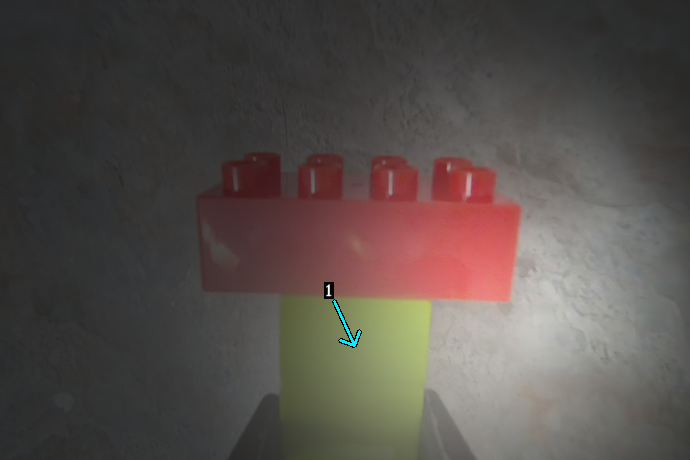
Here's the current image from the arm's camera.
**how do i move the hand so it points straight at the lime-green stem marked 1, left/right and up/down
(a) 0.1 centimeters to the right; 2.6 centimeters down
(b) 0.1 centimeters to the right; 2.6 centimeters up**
(b) 0.1 centimeters to the right; 2.6 centimeters up

